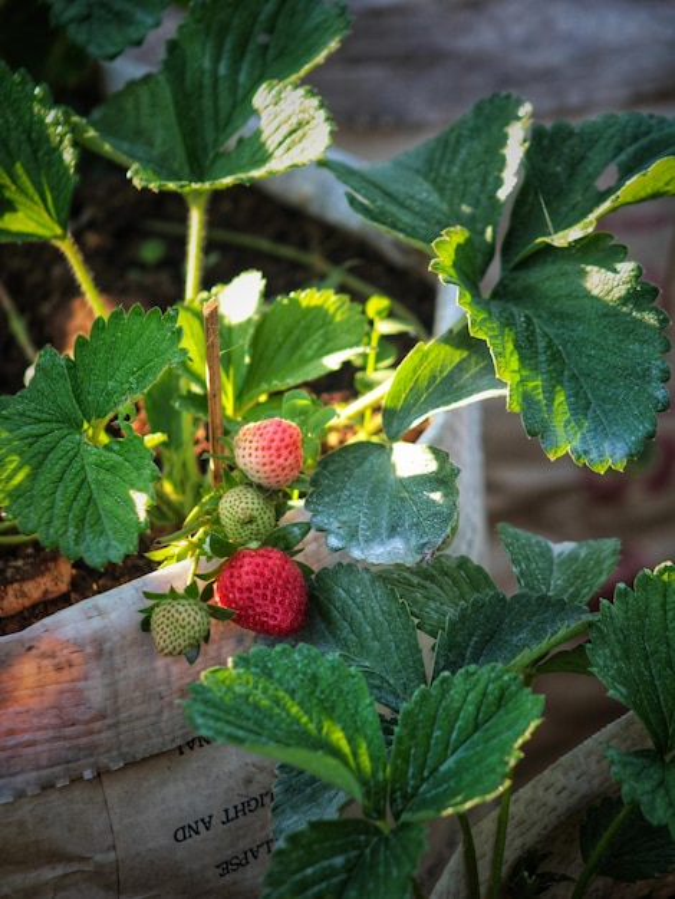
From the look of it, pixel (145, 134) is 709 mm from the camera.
From the look of it, the green leaf near (579, 349) is 613 mm from the camera.
From the look of it, the wooden stake near (213, 385) is 608 mm from the camera.
From the look of it, pixel (279, 622) is 576 mm from the camera.
From the look of it, the green unripe strawberry near (246, 514) is 588 mm from the camera.
From the look of it, the leaf stalk near (82, 273) is 700 mm from the camera.
The z-distance from the camera to pixel (313, 628) is 590 mm.
Pixel (132, 203) lies at roughly 886 mm from the camera.
